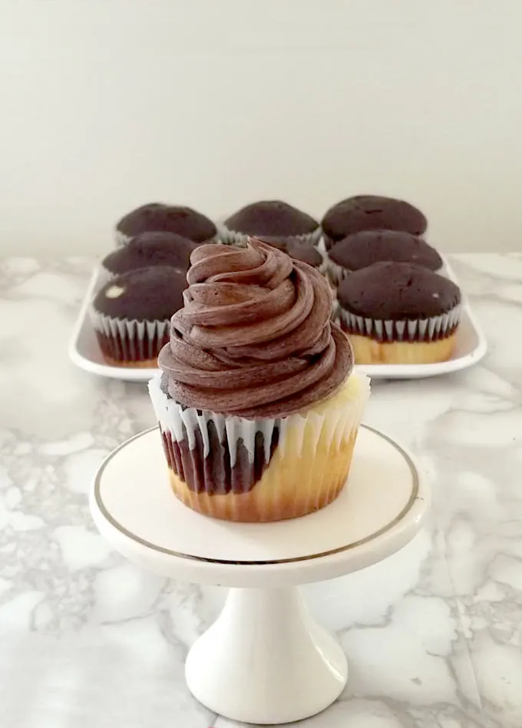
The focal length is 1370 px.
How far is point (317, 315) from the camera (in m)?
0.449
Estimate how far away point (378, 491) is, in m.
0.460
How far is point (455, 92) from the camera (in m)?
0.974
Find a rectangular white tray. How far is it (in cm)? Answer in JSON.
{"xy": [376, 371], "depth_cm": 70.3}
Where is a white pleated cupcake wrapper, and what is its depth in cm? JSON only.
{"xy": [250, 427], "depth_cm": 43.9}
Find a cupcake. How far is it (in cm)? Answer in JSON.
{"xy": [257, 387], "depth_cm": 43.6}
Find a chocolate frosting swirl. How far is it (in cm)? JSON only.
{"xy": [253, 334], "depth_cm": 43.3}
